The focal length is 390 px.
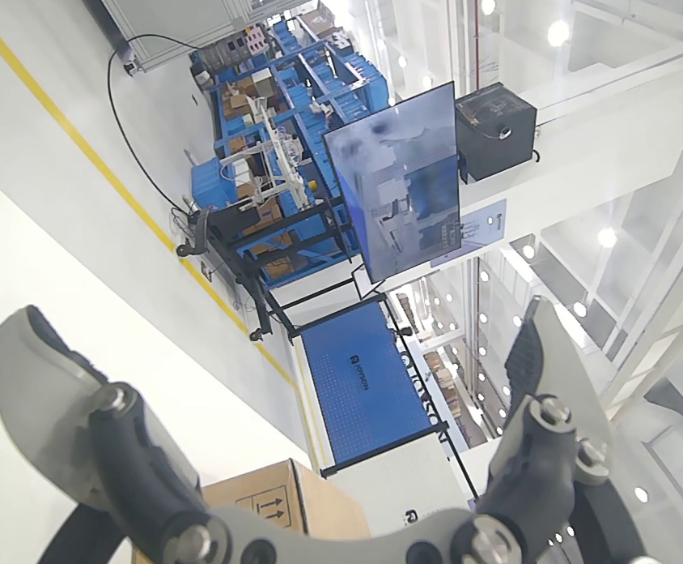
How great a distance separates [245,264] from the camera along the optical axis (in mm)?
2961

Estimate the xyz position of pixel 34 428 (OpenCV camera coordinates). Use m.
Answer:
(-0.061, 0.029, 0.074)

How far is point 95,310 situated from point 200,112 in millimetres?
4274

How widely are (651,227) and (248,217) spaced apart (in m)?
4.31

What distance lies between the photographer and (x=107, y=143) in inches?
78.17

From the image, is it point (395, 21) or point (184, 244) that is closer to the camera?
point (184, 244)

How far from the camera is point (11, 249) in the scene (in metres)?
0.32

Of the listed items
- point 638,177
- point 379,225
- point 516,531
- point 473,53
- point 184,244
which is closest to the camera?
point 516,531

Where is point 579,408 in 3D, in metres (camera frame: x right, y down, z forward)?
(0.054, 0.028, 0.085)

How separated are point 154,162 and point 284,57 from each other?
274.5 cm

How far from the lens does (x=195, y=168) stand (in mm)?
3142

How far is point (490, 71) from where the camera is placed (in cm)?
461.3

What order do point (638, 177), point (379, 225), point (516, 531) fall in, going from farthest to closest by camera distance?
point (638, 177) > point (379, 225) > point (516, 531)

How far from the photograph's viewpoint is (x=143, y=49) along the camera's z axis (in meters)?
2.61

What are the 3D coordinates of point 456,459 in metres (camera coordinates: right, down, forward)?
(0.935, 1.443, 3.113)

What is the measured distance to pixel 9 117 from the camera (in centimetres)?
132.4

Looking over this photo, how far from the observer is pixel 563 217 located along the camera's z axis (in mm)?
3856

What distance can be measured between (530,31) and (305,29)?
8.704ft

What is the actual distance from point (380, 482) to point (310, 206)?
7.408 ft

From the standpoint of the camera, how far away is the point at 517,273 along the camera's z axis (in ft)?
18.03

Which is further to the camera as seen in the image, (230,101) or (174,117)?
(230,101)

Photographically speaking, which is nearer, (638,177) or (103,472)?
(103,472)

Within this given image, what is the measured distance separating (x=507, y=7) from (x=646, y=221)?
286.0cm
